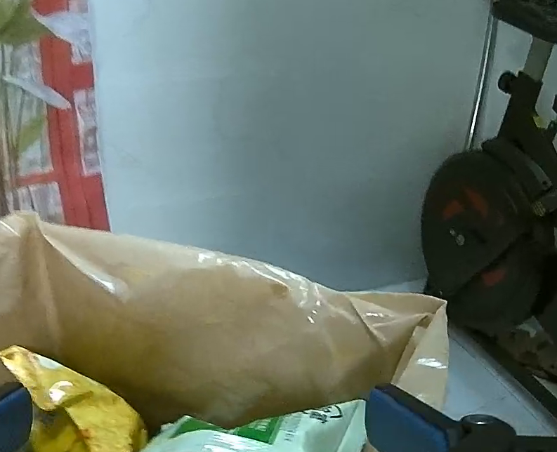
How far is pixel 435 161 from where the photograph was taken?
1.521 m

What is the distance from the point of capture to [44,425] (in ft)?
0.964

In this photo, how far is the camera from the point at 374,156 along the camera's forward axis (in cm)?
142.8

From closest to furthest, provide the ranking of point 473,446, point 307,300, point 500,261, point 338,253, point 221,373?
point 473,446 < point 307,300 < point 221,373 < point 500,261 < point 338,253

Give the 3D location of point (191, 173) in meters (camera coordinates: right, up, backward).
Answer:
(-0.204, 0.125, -1.227)

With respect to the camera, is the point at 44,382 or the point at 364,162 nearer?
the point at 44,382

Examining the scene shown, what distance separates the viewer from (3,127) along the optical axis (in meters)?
0.660

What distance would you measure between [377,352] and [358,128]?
1167 millimetres

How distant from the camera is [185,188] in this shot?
123.5 cm

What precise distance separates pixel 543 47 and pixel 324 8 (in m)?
0.533

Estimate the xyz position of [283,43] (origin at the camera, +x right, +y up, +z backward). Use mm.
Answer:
(21, 438, -1208)

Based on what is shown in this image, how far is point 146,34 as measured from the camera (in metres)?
1.057

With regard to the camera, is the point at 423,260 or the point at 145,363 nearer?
the point at 145,363

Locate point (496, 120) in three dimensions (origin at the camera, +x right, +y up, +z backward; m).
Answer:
(0.667, 0.322, -1.472)

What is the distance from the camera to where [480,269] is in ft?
4.166

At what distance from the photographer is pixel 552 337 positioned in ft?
3.635

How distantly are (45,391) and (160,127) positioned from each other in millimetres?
922

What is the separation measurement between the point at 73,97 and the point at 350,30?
772 millimetres

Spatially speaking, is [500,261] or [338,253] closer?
[500,261]

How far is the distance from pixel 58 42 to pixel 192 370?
0.607 m

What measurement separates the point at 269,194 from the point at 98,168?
567 millimetres

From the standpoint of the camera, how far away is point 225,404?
32.5cm

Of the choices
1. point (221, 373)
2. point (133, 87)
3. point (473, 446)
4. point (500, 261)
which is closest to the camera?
point (473, 446)
